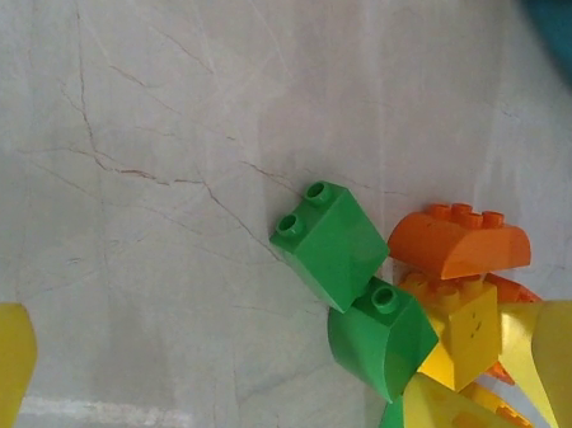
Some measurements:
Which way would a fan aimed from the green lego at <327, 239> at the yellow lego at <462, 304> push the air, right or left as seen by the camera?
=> right
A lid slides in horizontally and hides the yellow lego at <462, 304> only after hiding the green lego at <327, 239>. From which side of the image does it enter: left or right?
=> left
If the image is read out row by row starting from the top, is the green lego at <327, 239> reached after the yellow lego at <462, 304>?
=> no
